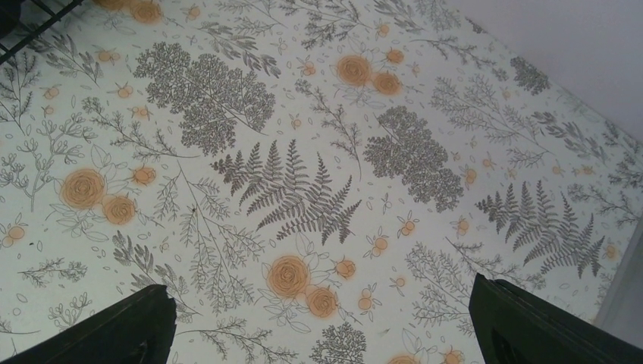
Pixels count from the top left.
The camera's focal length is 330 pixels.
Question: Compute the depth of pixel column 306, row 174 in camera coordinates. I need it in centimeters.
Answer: The depth is 34.1 cm.

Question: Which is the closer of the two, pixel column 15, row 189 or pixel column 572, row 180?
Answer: That would be pixel column 15, row 189.

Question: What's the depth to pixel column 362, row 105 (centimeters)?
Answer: The camera is 36.7 cm from pixel column 362, row 105.

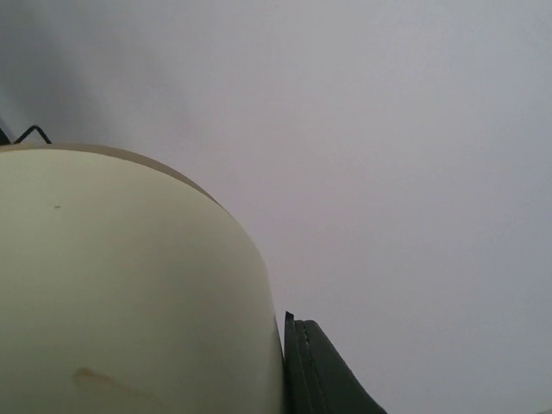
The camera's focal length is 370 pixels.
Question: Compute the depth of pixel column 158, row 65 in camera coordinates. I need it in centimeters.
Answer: The depth is 46.9 cm.

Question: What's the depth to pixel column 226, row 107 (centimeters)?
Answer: The camera is 46.5 cm from pixel column 226, row 107.

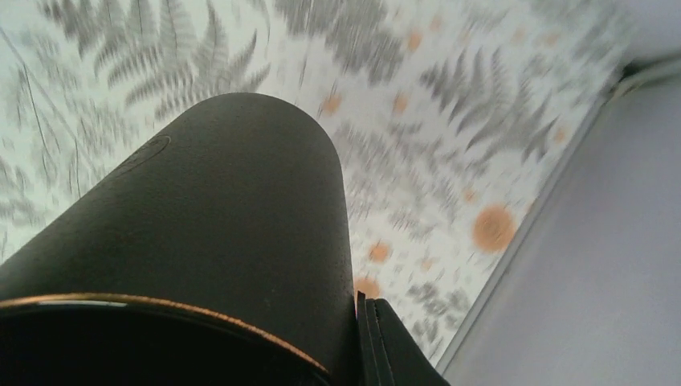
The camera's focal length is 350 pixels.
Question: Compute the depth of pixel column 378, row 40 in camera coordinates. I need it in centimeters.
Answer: The depth is 29.8 cm.

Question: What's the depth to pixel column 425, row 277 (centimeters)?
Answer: The camera is 32.0 cm from pixel column 425, row 277.

